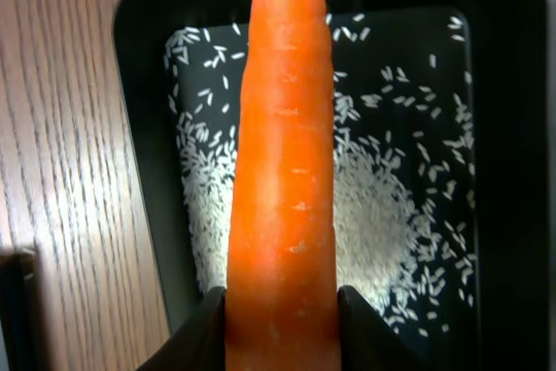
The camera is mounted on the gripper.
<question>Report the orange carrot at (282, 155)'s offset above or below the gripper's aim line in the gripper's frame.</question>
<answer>Up 4.2 cm.</answer>
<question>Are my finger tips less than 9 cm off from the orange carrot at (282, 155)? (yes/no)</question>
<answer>Yes.</answer>
